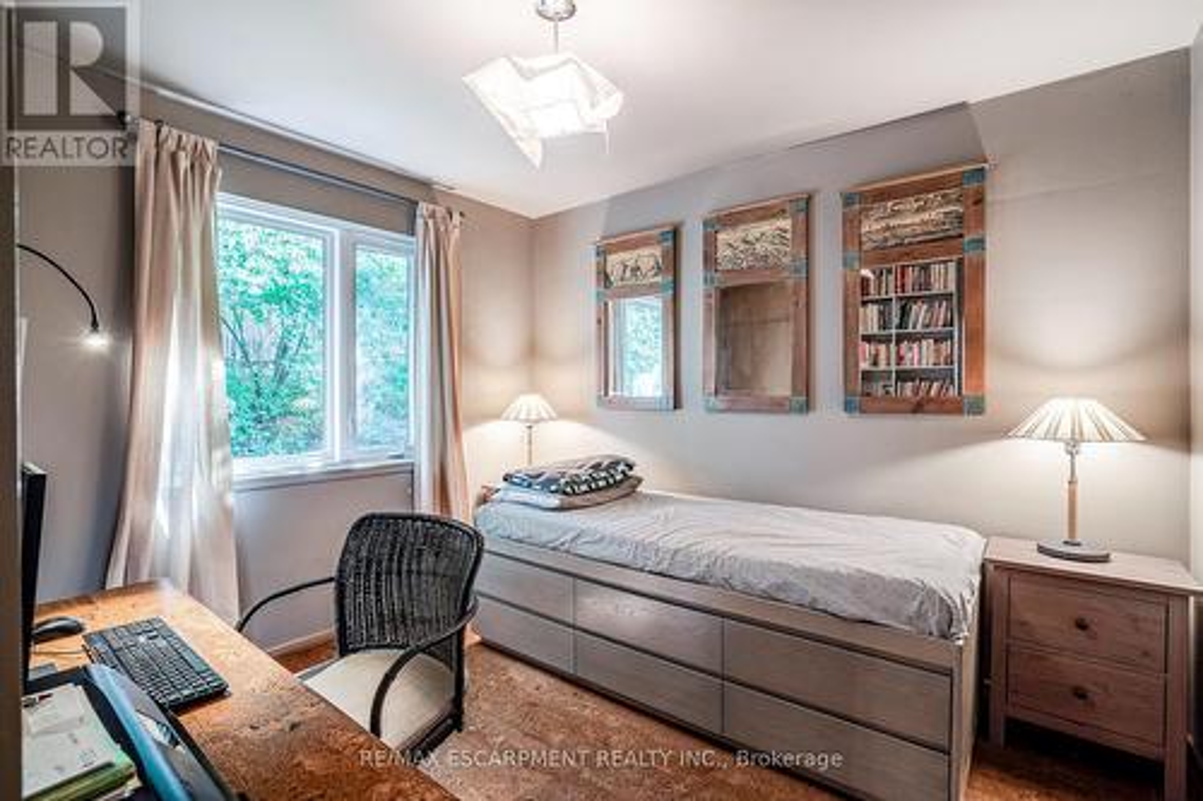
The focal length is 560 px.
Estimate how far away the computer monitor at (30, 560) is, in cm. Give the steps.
Edge pixels: (28, 463), (28, 681)
Physical span ≈ 36.3 cm
Span in pixels = 681 − 463 = 218 px
Distance from the camera = focal length × physical span / span in pixels = 560 × 36.3 / 218 = 93.2 cm
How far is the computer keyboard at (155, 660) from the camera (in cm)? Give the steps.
Edge pixels: (106, 628), (218, 699)
Physical span ≈ 29.3 cm
Span in pixels = √((218 − 106)² + (699 − 628)²) = 133 px
Distance from the camera = focal length × physical span / span in pixels = 560 × 29.3 / 133 = 123.4 cm
